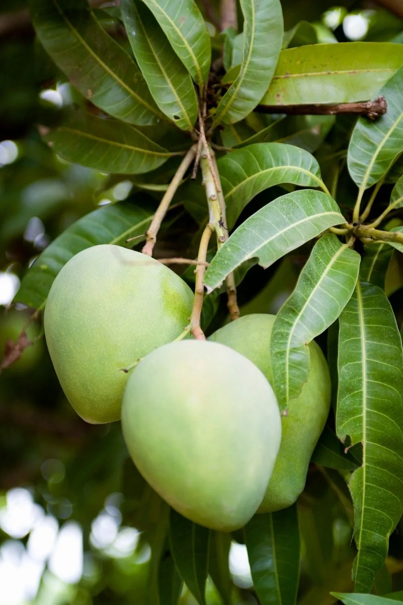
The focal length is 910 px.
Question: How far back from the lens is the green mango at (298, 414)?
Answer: 500 millimeters

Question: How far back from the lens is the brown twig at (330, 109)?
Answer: 598 millimeters

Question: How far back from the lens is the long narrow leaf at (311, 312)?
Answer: 490 millimeters

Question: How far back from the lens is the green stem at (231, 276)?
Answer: 541 millimeters

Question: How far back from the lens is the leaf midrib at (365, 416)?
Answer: 507 millimeters

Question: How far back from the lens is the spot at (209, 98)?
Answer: 622 millimeters

